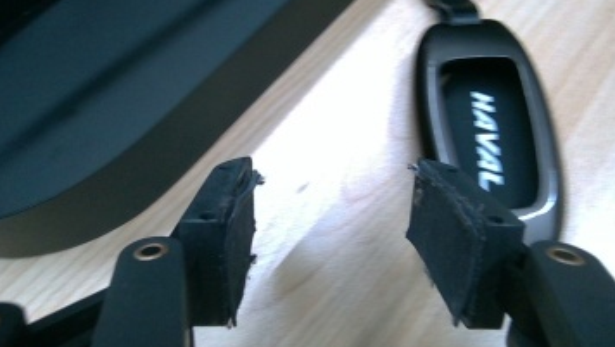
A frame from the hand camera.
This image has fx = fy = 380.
[request] Tell me the distance from the viewpoint to pixel x=208, y=45. In millimetres, please. A rough figure will do.
[reply] About 169 mm from the camera.
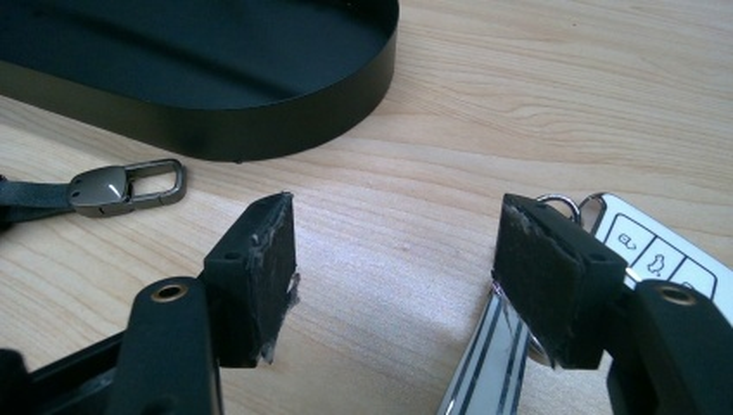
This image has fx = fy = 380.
[request] Tell me the distance from the viewpoint to pixel x=728, y=236. In millimetres, please. A rough figure will do.
[reply] About 148 mm from the camera.
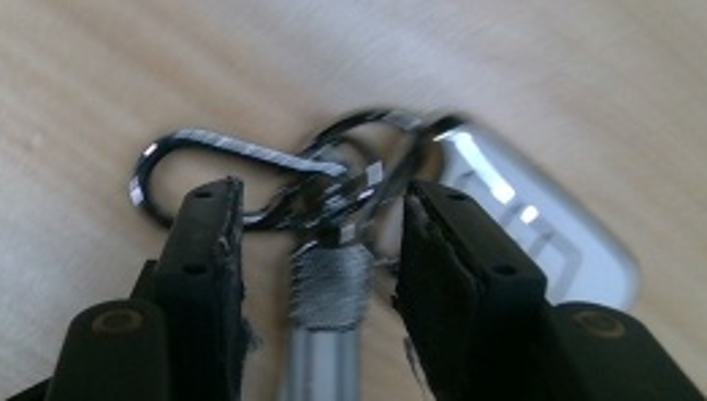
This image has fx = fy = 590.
[request] Tell me the distance from the viewpoint to pixel x=348, y=369. In millimetres, please. A rough figure will do.
[reply] About 133 mm from the camera.
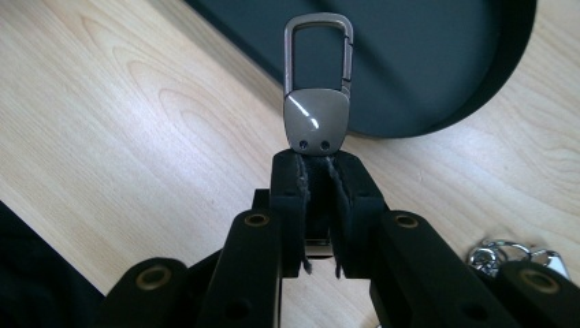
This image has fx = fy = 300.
[request] Tell me the distance from the viewpoint to pixel x=140, y=202. In millimetres, please. A rough figure will do.
[reply] About 208 mm from the camera.
